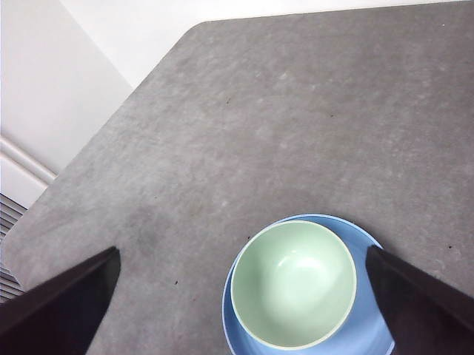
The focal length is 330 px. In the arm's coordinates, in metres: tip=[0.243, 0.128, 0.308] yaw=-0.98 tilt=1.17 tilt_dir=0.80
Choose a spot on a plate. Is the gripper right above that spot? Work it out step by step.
Plate: pixel (364, 334)
Where the gripper would land: below the picture
Gap right in the picture ≈ 0.003 m
Gap up in the picture ≈ 0.055 m
Picture right, in the arm's axes = (cos(yaw), sin(yaw)) = (cos(-0.98), sin(-0.98)) = (0.557, -0.830)
Picture up, in the arm's axes = (-sin(yaw), cos(yaw)) = (0.830, 0.557)
Move = gap right · picture right + gap up · picture up = 0.003 · (0.557, -0.830) + 0.055 · (0.830, 0.557) = (0.047, 0.028) m
Goal = tip + move = (0.243, 0.128) + (0.047, 0.028) = (0.290, 0.156) m
Distance to move = √(0.047² + 0.028²) = 0.055 m
Lined up (within 0.02 m)? 0.055 ≥ 0.02, so no
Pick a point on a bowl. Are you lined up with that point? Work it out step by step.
Bowl: pixel (293, 282)
Where the gripper would land: below the picture
Gap right in the picture ≈ -0.062 m
Gap up in the picture ≈ 0.119 m
Picture right, in the arm's axes = (cos(yaw), sin(yaw)) = (cos(-0.98), sin(-0.98)) = (0.557, -0.830)
Picture up, in the arm's axes = (-sin(yaw), cos(yaw)) = (0.830, 0.557)
Move = gap right · picture right + gap up · picture up = -0.062 · (0.557, -0.830) + 0.119 · (0.830, 0.557) = (0.064, 0.118) m
Goal = tip + move = (0.243, 0.128) + (0.064, 0.118) = (0.307, 0.246) m
Distance to move = √(0.064² + 0.118²) = 0.134 m
Lined up (within 0.02 m)? 0.134 ≥ 0.02, so no
